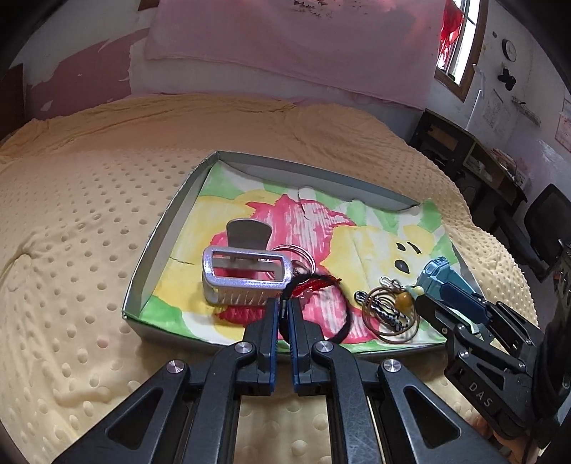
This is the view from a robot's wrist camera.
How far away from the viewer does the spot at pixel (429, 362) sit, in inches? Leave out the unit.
5.5
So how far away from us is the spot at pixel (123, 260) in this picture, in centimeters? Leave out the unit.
15.0
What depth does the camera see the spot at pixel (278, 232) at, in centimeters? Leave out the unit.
22.3
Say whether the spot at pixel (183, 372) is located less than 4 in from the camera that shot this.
yes
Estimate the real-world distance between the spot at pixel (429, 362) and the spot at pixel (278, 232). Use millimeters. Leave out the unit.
194
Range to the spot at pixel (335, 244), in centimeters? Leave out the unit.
23.1
